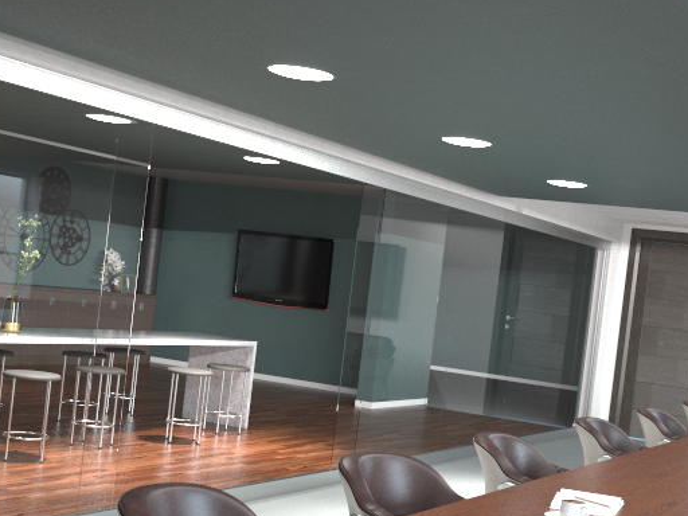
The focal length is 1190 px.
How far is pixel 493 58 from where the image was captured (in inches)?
151

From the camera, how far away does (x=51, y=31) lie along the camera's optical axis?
4.49m

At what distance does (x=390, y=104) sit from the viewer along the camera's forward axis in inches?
201

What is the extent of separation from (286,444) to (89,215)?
400 cm

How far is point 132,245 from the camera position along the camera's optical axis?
5599 mm

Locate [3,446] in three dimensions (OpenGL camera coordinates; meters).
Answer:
(-1.38, -0.77, -5.00)

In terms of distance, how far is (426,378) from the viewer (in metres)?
8.45

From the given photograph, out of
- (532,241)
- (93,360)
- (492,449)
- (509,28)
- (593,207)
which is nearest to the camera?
(509,28)

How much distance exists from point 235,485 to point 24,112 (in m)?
2.48

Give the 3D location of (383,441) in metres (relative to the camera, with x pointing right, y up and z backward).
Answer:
(0.26, -1.23, -7.96)

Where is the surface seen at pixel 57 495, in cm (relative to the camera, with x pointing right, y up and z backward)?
(-124, -103, -529)

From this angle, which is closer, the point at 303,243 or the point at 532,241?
the point at 532,241

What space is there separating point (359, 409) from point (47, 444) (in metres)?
2.77

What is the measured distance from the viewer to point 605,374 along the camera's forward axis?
12.0 metres

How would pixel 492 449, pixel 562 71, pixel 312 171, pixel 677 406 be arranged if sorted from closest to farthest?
pixel 562 71
pixel 492 449
pixel 312 171
pixel 677 406

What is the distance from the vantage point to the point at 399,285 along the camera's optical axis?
7950 mm

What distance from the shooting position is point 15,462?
199 inches

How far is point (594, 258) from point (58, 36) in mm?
7861

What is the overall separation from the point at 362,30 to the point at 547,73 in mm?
674

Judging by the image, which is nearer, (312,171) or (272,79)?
(272,79)

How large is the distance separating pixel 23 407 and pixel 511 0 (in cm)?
295

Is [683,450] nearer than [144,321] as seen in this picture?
Yes

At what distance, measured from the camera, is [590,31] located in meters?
3.28
